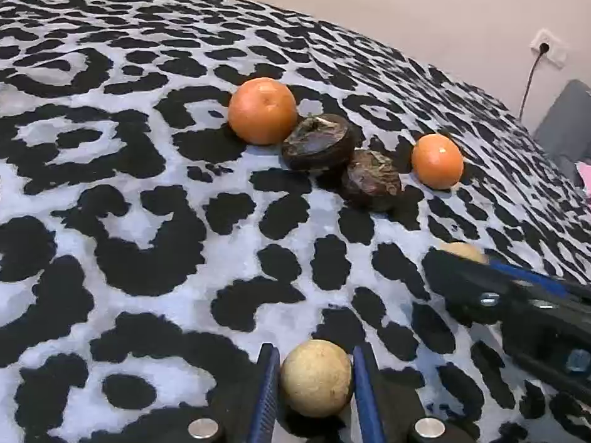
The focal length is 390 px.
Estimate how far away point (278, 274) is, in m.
0.163
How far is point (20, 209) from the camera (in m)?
0.127
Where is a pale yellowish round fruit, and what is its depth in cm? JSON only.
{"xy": [316, 381], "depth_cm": 11.3}
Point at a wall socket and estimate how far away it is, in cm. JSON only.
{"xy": [549, 47], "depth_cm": 107.9}
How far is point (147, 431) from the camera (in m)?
0.101
